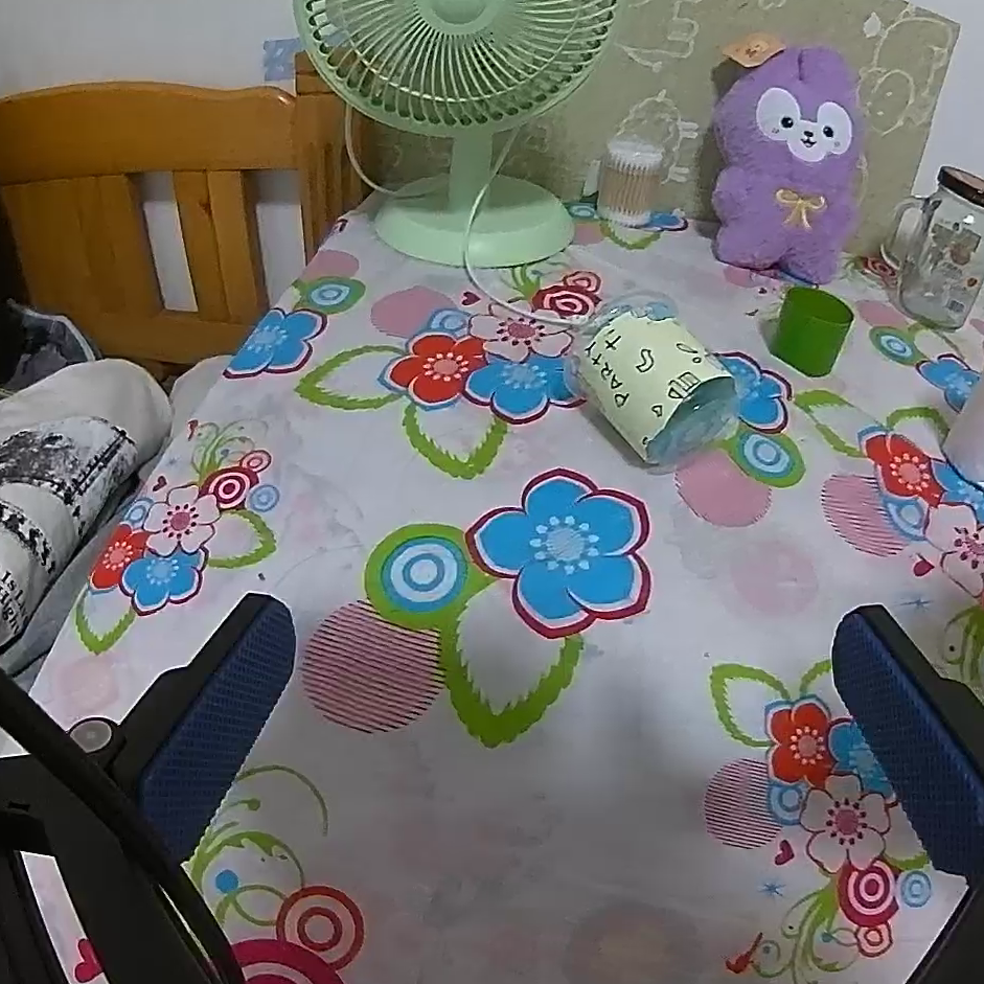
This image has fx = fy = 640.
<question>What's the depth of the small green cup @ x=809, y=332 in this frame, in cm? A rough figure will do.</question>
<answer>41</answer>
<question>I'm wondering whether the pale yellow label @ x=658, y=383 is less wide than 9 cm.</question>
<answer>Yes</answer>
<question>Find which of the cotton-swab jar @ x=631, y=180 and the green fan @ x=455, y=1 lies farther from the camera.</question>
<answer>cotton-swab jar</answer>
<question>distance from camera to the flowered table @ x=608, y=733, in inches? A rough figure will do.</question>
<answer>9</answer>
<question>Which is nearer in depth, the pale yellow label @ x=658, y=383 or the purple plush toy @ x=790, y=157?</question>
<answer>pale yellow label</answer>
